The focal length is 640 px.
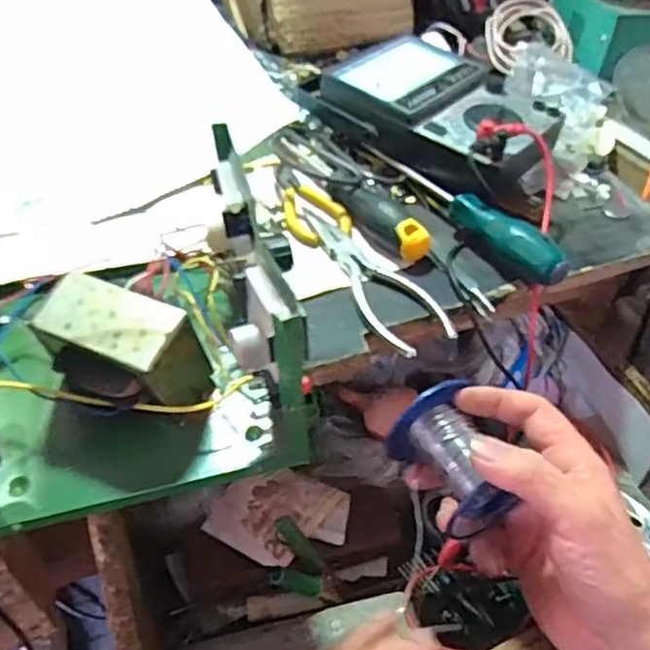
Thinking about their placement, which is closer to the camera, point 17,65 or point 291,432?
point 291,432

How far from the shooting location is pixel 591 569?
0.292 metres

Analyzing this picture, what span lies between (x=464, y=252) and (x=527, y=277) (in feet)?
0.170

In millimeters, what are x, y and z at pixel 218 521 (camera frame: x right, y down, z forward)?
(-72, 134, 444)

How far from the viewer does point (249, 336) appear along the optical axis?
296 mm

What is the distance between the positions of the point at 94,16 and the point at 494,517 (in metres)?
0.494

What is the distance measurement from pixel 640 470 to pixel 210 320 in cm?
35.2

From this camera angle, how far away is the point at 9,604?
0.409 m

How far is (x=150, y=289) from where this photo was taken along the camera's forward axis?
33.4cm

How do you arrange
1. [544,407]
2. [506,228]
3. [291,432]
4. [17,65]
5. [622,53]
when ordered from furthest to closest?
[622,53]
[17,65]
[506,228]
[544,407]
[291,432]

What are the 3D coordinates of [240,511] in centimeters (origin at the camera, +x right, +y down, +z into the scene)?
(-5.7, 12.8, 44.6)

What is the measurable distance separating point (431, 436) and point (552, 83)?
0.374 metres

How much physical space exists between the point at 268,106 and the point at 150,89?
0.097 meters

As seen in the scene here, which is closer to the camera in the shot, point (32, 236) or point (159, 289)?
point (159, 289)

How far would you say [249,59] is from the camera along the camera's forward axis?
1.822ft

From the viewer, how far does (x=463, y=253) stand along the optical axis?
443 mm

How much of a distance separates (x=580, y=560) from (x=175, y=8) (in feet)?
1.733

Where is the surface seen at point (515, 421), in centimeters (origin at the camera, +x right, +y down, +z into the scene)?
(11.1, 5.6, 36.9)

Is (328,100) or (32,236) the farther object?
(328,100)

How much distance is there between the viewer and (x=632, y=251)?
0.448 meters

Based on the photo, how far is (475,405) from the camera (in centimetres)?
37.1

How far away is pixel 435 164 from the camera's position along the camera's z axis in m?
0.468

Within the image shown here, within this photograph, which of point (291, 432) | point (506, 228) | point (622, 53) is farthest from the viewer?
point (622, 53)
